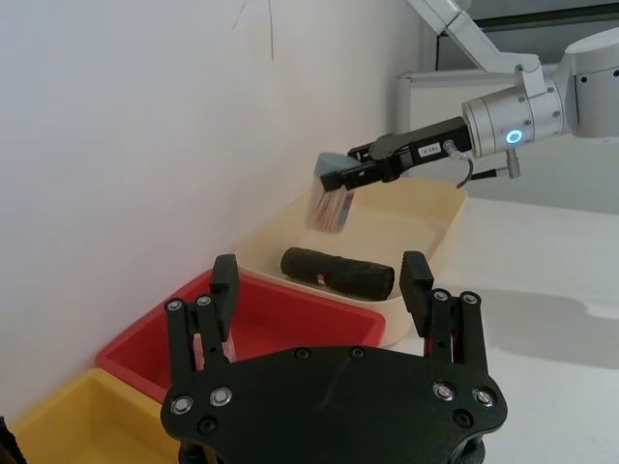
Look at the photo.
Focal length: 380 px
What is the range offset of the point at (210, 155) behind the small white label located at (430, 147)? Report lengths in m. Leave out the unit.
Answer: 0.122
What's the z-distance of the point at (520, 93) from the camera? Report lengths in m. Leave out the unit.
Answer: 0.323
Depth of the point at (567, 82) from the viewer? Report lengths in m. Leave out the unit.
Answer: 0.307
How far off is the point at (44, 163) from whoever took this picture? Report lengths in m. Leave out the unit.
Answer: 0.309
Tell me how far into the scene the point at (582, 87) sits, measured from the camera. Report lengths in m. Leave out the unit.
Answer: 0.303
